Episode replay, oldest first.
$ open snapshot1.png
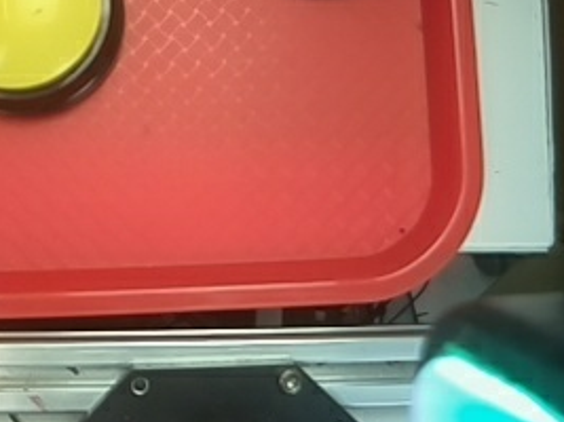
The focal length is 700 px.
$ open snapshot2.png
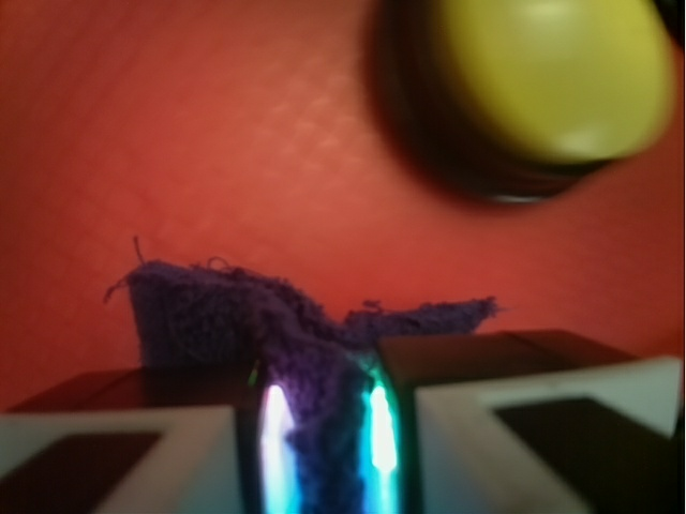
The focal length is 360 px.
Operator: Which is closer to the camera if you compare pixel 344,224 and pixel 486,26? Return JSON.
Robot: {"estimate": "pixel 486,26"}
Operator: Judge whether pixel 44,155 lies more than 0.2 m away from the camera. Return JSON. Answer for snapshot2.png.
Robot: {"estimate": false}
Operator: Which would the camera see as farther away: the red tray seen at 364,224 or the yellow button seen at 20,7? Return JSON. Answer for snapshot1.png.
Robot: {"estimate": "red tray"}
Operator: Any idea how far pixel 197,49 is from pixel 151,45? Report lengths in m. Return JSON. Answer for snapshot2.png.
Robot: {"estimate_m": 0.014}
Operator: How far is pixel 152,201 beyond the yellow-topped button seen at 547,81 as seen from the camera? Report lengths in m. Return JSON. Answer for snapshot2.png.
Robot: {"estimate_m": 0.024}
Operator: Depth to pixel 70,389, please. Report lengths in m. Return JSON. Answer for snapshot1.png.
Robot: {"estimate_m": 0.299}
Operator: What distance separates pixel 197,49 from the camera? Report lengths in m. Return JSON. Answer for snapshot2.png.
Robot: {"estimate_m": 0.105}
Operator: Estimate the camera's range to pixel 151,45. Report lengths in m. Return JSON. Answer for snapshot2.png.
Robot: {"estimate_m": 0.103}
